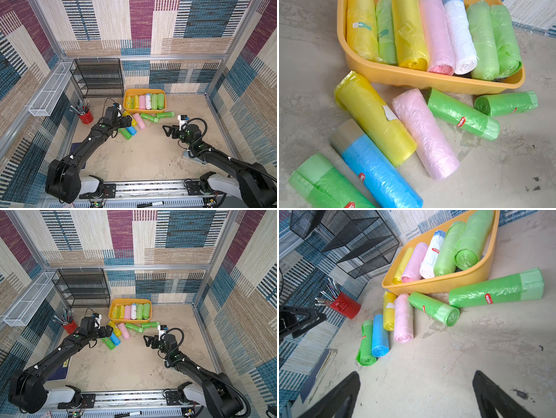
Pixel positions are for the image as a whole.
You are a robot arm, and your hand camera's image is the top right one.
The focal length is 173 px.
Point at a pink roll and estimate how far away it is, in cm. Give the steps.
Pixel: (425, 134)
Edges: (402, 93), (448, 175)
Apparent span = sqrt((448 - 402)**2 + (175 - 93)**2) = 94 px
Physical span ~ 13.3 cm
Depth = focal length * physical span / apparent span = 173 * 13.3 / 94 = 24.5 cm
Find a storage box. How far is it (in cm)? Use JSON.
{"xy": [414, 78], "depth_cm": 25.8}
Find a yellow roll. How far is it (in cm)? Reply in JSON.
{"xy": [374, 122], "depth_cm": 23.7}
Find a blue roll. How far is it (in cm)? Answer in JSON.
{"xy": [380, 180], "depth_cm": 21.6}
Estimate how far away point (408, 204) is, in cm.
21.8
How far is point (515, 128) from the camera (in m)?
0.382
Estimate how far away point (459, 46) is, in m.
0.284
